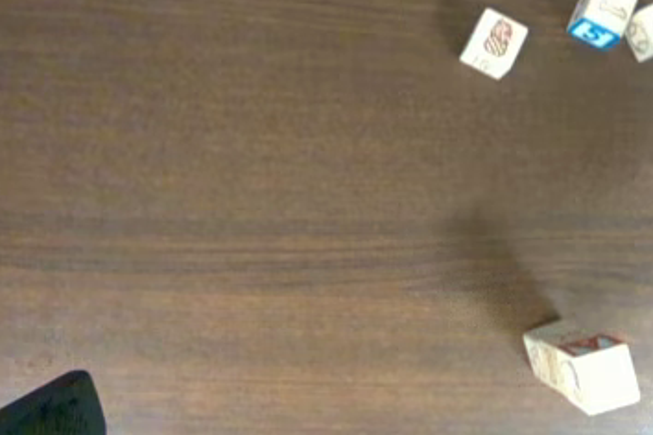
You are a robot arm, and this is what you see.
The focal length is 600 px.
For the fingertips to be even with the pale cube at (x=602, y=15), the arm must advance 0.328m.
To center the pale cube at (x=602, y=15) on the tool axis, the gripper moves 0.131m to the right and 0.003m up.
